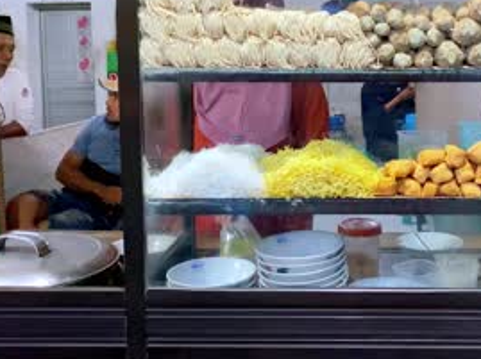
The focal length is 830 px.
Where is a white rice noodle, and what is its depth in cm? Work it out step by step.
Position in the image: (210, 174)
Endpoints: (145, 184), (258, 168)
Size in the image = √((258 − 145)² + (184 − 168)²) = 114 px
Actual size ≈ 23.1 cm
Depth = focal length × actual size ÷ size in the image = 830 × 23.1 ÷ 114 = 168.2 cm
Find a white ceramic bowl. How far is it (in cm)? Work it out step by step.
Position in the image: (211, 274)
Endpoints: (167, 275), (254, 270)
Size in the image = √((254 − 167)² + (275 − 270)²) = 87 px
Actual size ≈ 18.0 cm
Depth = focal length × actual size ÷ size in the image = 830 × 18.0 ÷ 87 = 171.7 cm
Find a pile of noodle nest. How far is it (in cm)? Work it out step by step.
Position in the image: (240, 31)
Endpoints: (140, 16), (374, 50)
Size in the image = √((374 − 140)² + (50 − 16)²) = 236 px
Actual size ≈ 47.6 cm
Depth = focal length × actual size ÷ size in the image = 830 × 47.6 ÷ 236 = 167.4 cm
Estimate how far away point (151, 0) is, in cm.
161.1
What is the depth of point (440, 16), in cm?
167.3
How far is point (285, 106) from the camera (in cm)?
206.6
